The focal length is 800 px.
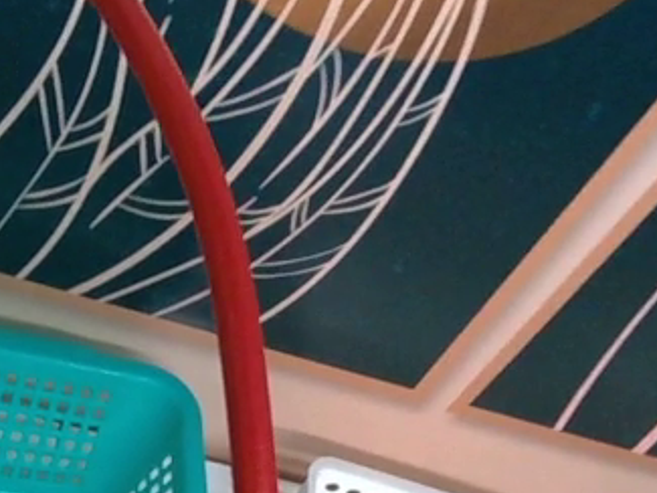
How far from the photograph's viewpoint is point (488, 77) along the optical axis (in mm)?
393

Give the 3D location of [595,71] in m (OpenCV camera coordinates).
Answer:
(0.122, -0.080, 0.396)

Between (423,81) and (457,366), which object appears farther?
(457,366)

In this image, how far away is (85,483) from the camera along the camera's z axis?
18.31 inches

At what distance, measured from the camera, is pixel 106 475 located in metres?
0.461

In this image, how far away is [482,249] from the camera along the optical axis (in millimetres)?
459

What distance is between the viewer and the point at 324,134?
0.405m

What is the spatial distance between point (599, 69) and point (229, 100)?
0.172 meters

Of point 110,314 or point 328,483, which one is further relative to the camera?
point 328,483

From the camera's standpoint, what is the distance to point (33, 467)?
0.452 metres

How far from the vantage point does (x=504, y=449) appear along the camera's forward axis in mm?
577

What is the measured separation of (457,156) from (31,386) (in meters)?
0.260

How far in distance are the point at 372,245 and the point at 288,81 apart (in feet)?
0.361

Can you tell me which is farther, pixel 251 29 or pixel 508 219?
pixel 508 219

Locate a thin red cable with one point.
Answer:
(203, 213)

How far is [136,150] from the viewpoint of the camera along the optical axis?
1.315 ft

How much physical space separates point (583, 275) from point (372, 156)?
0.152m

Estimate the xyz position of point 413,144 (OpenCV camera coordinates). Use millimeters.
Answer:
(41, -50, 412)
